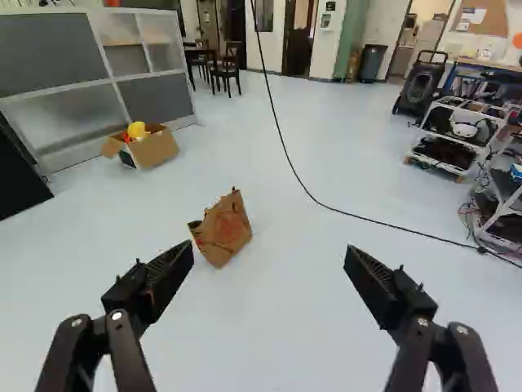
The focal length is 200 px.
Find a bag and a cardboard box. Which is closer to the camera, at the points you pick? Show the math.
Bag: pixel (223, 229), depth ≈ 113.7 cm
Cardboard box: pixel (146, 149), depth ≈ 193.5 cm
Depths: 113.7 < 193.5
Closer to the camera: bag
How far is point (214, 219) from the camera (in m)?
1.09
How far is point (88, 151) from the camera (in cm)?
218.0
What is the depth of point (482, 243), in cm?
127.3
